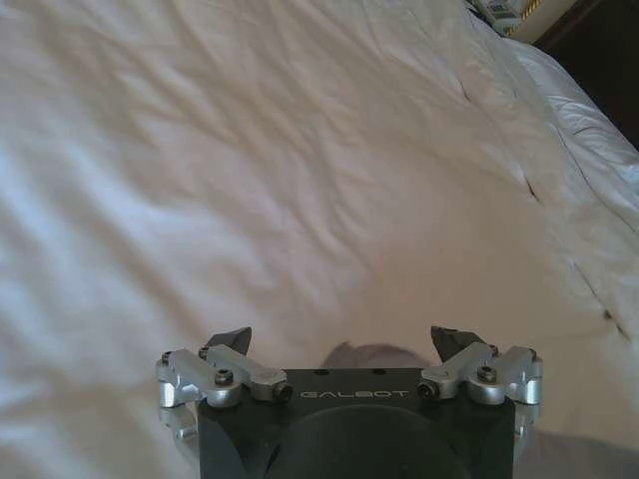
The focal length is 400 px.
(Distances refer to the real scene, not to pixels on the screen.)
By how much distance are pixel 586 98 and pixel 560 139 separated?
0.893 meters

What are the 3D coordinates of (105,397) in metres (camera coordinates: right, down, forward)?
(-0.119, 0.084, 0.215)

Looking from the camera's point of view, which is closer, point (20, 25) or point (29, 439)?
point (29, 439)

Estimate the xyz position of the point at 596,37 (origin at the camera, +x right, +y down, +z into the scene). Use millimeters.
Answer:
(1180, -889, 1673)

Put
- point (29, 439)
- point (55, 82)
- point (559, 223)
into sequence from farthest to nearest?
point (559, 223) > point (55, 82) > point (29, 439)

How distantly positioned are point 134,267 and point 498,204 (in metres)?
0.572

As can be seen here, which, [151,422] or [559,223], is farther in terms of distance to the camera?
[559,223]

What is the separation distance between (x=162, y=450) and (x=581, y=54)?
7.106ft

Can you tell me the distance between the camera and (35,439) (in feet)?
0.623

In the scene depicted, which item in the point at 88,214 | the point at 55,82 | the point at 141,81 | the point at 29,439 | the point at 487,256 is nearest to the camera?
the point at 29,439

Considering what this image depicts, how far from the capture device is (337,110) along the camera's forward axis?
0.526 meters

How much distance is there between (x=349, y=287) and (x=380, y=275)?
0.164ft

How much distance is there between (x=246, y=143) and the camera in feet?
1.241

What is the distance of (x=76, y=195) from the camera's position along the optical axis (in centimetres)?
25.7

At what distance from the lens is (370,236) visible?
426 millimetres

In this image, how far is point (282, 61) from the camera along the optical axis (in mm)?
518

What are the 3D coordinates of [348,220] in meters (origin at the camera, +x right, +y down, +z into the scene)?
(0.029, -0.026, 0.416)

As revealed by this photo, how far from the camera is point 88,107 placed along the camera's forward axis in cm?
29.7

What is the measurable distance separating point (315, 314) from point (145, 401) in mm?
144

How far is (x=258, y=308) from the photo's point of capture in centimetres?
29.9

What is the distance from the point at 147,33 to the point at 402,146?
1.151 feet

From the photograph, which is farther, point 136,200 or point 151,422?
point 136,200

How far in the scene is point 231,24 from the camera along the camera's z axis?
492 millimetres
